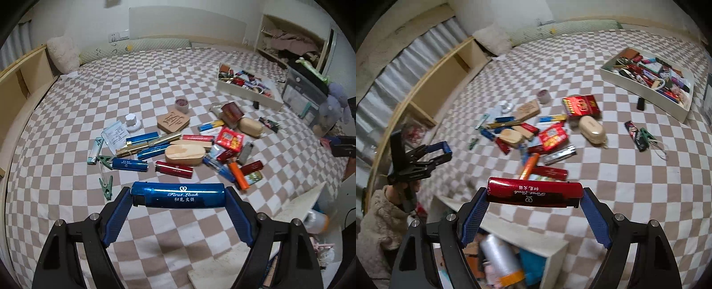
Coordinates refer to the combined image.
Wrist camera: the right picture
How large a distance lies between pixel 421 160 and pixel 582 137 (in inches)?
33.10

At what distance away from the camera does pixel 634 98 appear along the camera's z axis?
0.30 m

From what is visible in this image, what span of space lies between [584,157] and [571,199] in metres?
0.20

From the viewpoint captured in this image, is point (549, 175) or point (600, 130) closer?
point (600, 130)

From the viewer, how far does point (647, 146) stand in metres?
0.22

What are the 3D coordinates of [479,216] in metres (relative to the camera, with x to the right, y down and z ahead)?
(-0.041, 0.047, 0.087)

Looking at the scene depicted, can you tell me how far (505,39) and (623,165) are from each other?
4.059 ft

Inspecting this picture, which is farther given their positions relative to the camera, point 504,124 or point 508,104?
point 508,104

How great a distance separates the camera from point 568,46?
1.949 feet

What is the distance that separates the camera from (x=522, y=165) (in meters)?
0.35

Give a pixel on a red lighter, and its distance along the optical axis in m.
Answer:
(534, 192), 0.105 m

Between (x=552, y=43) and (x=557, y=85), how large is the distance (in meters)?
0.56

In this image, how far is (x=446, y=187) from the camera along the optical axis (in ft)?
1.34

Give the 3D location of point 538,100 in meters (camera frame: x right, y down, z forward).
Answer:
(0.011, -0.176, 0.435)

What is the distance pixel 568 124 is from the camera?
13.74 inches

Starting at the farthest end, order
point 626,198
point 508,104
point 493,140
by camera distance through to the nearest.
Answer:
point 508,104 → point 493,140 → point 626,198

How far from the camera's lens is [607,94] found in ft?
1.12

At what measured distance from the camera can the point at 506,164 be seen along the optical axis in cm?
37.1
